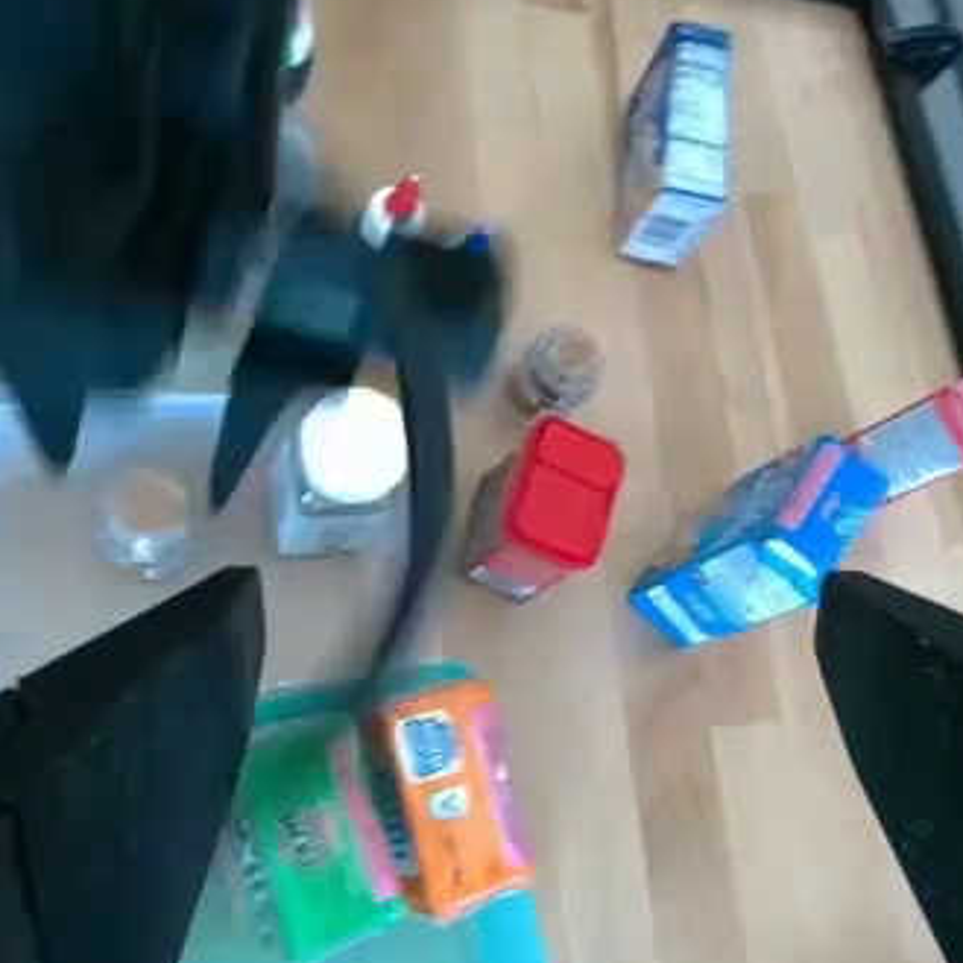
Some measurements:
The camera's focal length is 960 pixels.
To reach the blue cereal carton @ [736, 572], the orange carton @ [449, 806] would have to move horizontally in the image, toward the right.
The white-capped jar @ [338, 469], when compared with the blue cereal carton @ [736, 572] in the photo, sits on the left.
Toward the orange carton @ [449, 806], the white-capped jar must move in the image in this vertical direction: down.
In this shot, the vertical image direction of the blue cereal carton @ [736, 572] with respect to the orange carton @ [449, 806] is up.
